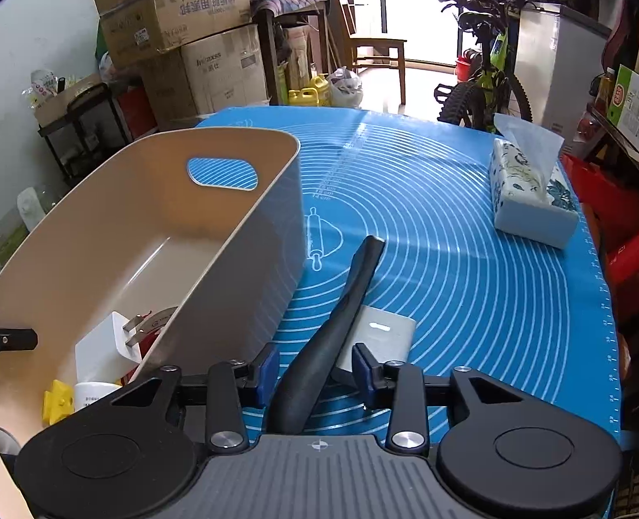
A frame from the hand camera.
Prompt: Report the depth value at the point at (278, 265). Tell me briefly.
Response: Close to 8.0 inches.

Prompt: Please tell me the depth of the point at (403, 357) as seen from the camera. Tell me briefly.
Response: Estimated at 7.4 inches.

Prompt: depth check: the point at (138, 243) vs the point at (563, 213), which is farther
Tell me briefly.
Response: The point at (138, 243) is further.

